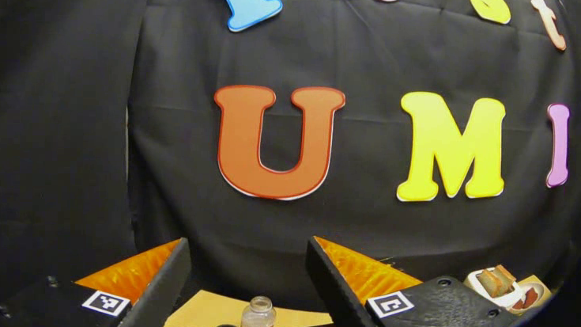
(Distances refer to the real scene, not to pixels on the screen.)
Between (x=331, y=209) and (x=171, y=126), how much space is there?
0.471 m

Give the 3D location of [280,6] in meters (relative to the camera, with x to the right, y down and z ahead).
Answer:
(-0.015, -0.490, 0.575)

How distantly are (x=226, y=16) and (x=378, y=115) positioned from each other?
0.529 m

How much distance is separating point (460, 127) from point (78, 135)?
0.974 meters

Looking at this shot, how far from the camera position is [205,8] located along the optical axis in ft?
1.958

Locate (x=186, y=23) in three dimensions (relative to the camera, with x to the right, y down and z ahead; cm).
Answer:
(-30.4, -47.0, 59.5)

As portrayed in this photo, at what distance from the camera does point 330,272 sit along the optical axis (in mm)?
115

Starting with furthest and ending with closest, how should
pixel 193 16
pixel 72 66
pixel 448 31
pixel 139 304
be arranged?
pixel 193 16 → pixel 448 31 → pixel 72 66 → pixel 139 304

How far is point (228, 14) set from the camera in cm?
59.4

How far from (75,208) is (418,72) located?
962 mm

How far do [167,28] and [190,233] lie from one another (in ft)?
2.233

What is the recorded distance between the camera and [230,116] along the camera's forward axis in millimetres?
605

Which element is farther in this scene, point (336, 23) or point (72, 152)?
point (336, 23)

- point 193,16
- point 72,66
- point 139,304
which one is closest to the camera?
point 139,304

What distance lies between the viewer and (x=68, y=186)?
431 millimetres

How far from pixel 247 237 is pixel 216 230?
0.282 feet

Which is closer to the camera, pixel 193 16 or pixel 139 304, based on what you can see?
pixel 139 304

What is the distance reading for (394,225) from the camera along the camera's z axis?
589 millimetres

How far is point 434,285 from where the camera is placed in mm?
79

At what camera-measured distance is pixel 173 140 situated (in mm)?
603

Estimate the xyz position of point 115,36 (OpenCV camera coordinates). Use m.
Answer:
(-0.476, -0.385, 0.481)

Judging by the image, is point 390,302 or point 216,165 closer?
point 390,302

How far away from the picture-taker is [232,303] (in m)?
0.580
